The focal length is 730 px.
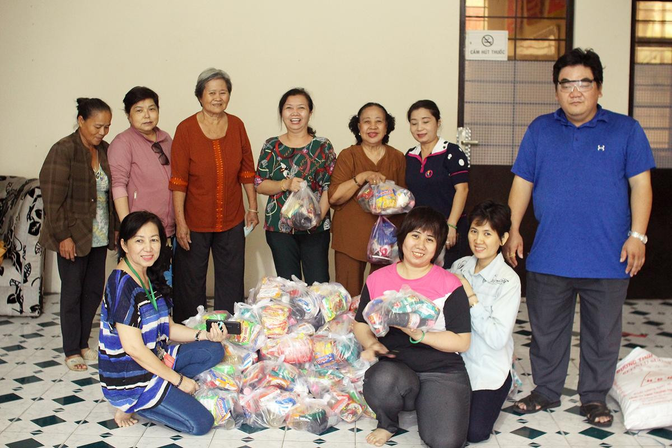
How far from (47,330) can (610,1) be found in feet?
14.2

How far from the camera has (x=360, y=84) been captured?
5156mm

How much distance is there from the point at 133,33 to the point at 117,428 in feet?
10.1

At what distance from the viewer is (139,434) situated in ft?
9.50

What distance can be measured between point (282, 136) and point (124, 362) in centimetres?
154

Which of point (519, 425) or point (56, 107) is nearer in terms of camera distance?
point (519, 425)

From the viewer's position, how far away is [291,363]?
325 cm

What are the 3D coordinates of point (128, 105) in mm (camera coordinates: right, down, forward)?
(-1054, -602, 3703)

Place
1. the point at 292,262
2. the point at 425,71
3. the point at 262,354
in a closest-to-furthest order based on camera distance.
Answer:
the point at 262,354 < the point at 292,262 < the point at 425,71

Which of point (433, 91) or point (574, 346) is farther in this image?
point (433, 91)

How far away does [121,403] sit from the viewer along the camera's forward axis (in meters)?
2.90

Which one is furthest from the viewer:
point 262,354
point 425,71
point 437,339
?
point 425,71

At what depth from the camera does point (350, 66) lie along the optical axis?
16.9 ft

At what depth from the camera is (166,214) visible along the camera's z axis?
3.80m

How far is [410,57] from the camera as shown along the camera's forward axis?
203 inches

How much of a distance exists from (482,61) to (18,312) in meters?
3.55

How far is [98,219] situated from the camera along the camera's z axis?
12.3ft

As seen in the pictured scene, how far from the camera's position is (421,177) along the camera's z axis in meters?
3.60

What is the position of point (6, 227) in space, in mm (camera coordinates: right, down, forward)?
(-2182, 24, 4824)

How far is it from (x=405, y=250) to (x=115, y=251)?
9.77 feet

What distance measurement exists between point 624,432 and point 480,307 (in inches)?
31.6

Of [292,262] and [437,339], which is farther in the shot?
[292,262]

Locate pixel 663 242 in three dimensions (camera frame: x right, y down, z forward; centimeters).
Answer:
(237, 13, 527)
